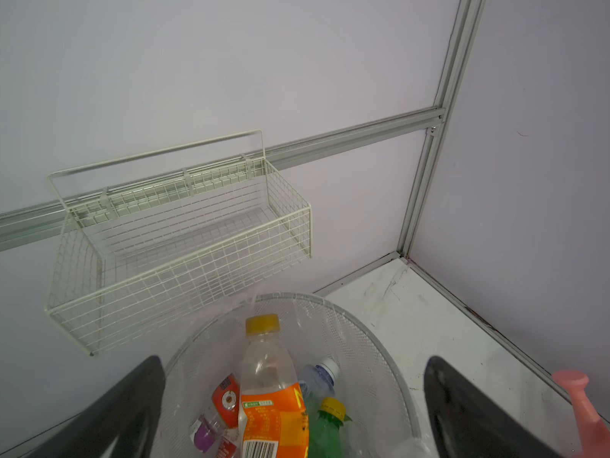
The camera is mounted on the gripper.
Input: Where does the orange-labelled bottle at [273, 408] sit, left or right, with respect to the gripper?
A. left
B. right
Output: A
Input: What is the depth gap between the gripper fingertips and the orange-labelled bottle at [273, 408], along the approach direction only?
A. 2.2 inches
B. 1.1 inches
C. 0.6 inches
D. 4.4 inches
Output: D
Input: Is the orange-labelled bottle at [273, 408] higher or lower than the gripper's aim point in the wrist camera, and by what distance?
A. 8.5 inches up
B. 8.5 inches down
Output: B
